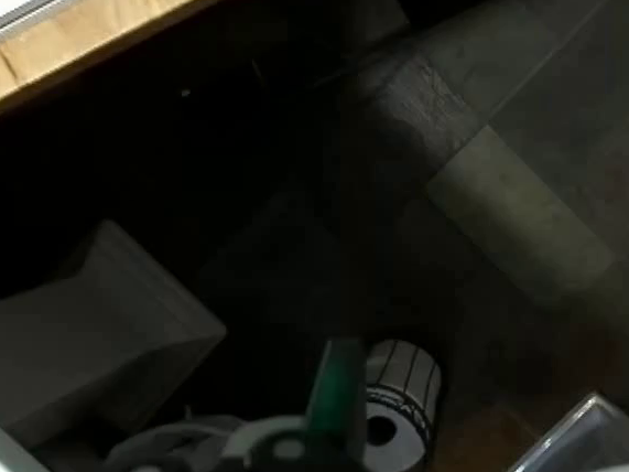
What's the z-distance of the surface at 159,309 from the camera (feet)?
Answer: 4.8 feet.
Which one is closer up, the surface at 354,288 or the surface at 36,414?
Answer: The surface at 36,414.
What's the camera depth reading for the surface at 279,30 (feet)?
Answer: 4.1 feet.
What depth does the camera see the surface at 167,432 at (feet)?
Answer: 4.2 feet.
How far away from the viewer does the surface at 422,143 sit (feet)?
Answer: 4.6 feet.
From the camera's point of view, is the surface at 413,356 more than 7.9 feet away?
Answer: No.
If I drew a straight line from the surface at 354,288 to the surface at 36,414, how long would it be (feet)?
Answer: 1.9 feet.
